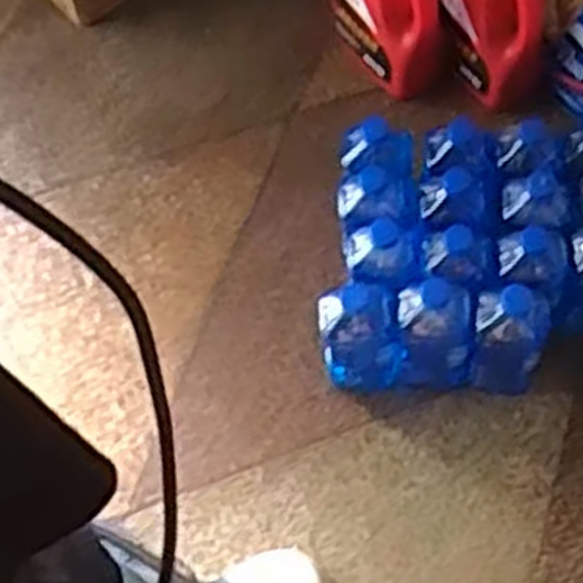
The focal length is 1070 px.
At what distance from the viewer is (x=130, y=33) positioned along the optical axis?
77.37 inches

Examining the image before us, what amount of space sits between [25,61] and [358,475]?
959 millimetres

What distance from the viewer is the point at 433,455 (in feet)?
5.136

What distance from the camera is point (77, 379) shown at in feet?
5.441

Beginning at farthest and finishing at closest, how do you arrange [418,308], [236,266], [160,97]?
[160,97] > [236,266] > [418,308]

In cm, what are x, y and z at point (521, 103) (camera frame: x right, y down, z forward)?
(40.4, -33.1, 183.8)

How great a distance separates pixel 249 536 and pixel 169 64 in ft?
2.864

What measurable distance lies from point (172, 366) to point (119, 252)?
22.5 cm

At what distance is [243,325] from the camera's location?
1682 mm

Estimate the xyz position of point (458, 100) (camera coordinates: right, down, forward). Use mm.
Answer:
(287, -329, 1806)

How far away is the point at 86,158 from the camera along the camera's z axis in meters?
1.832

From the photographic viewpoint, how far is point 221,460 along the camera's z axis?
1.586 meters

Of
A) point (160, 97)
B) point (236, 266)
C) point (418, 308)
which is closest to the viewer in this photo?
point (418, 308)

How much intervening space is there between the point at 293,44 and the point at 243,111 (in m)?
0.166

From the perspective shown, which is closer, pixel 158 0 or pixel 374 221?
pixel 374 221

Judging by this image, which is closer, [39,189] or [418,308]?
[418,308]

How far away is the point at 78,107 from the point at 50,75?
0.079 m

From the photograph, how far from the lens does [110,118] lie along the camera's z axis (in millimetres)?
1877

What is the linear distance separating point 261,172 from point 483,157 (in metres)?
0.448

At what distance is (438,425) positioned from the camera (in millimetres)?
1580

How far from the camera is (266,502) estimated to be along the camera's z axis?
155.7 centimetres

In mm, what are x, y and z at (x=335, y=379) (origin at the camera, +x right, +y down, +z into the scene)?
(63, 124, 1535)
